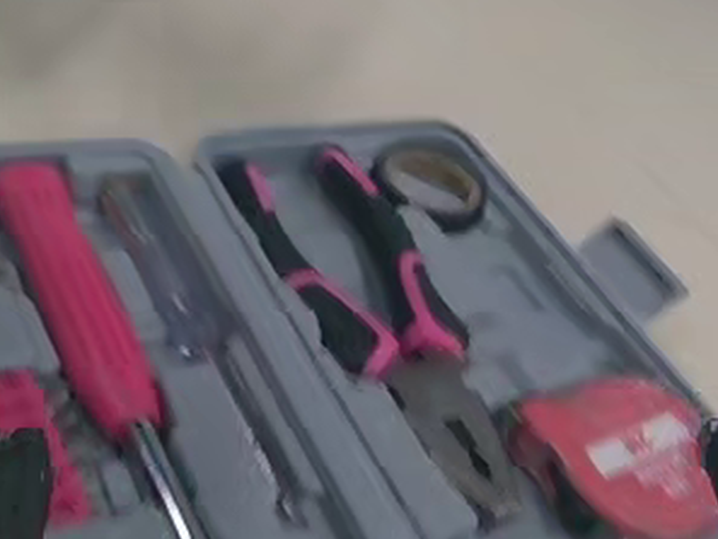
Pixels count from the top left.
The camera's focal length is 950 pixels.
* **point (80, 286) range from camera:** 26.5 centimeters.
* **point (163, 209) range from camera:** 30.5 centimeters.
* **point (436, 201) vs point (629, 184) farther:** Point (629, 184).
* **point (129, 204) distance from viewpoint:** 30.6 centimeters.
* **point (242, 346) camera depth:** 27.3 centimeters.
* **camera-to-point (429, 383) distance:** 28.4 centimeters.
